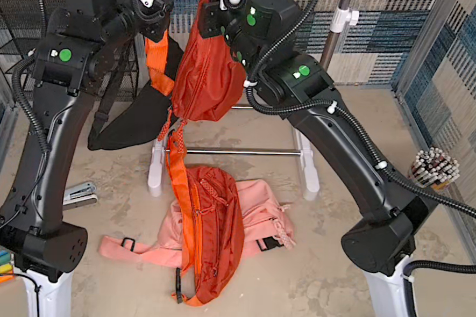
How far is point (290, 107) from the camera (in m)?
0.55
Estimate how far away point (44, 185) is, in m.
0.48
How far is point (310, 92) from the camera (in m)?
0.54
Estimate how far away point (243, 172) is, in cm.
104.8
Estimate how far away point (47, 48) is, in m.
0.49
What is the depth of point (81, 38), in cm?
51.2
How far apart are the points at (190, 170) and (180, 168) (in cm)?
2.4
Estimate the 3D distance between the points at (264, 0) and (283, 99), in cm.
12.9
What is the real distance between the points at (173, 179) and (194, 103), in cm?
22.7
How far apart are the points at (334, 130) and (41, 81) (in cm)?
37.1
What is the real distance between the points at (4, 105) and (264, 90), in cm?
96.7
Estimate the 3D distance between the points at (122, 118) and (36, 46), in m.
0.45
